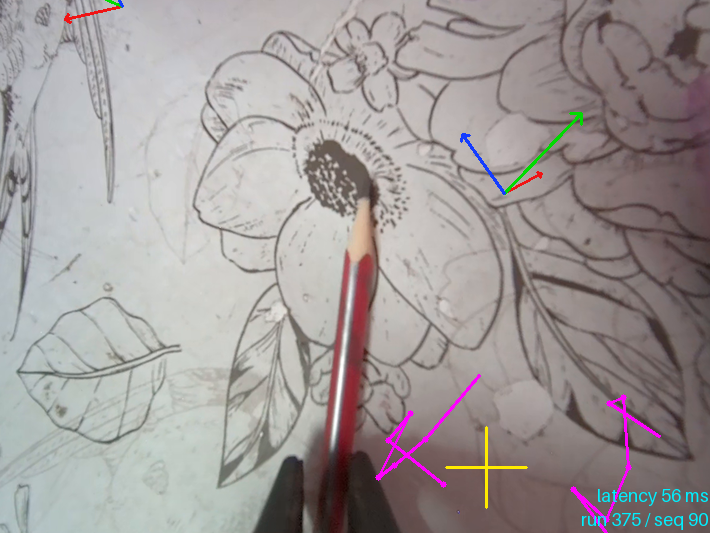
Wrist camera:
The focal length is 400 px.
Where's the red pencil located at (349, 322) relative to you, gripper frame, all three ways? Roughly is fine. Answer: 1 centimetre to the right; 3 centimetres up; 2 centimetres forward
